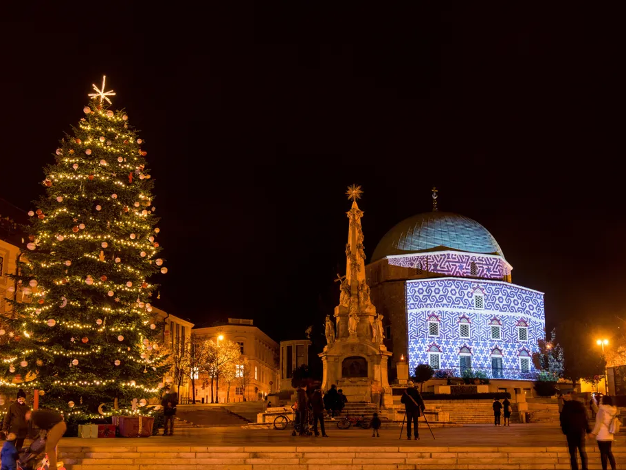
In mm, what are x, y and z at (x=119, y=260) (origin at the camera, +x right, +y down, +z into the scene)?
(-5780, 759, 22894)

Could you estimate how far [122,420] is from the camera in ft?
71.5

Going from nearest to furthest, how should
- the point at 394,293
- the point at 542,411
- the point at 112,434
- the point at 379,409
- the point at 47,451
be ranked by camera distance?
the point at 47,451 → the point at 112,434 → the point at 379,409 → the point at 542,411 → the point at 394,293

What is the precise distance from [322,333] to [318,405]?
150 ft

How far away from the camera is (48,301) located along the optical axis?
875 inches

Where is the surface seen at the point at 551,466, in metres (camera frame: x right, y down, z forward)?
(4.91, 4.77, 15.84)

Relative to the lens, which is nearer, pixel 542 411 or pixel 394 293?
pixel 542 411

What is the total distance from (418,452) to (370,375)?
25.1 metres

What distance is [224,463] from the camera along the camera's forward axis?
1592cm

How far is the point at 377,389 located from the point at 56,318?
22225 millimetres

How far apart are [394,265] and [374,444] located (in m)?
54.6

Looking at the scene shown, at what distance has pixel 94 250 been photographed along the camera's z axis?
75.0 ft

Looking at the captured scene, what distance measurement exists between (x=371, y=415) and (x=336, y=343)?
7570mm

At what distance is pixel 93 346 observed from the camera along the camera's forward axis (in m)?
22.1

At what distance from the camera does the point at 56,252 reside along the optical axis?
22.7 metres

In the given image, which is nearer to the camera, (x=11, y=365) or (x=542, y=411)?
(x=11, y=365)

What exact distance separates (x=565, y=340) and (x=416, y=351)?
17.5 m

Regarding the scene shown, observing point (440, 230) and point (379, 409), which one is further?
point (440, 230)

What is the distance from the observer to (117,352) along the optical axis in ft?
73.0

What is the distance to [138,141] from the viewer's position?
961 inches

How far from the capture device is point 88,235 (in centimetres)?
2267

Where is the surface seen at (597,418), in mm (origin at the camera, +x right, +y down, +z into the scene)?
(5030, 3232, 13611)

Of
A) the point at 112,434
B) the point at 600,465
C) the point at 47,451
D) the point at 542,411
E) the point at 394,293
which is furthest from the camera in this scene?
the point at 394,293
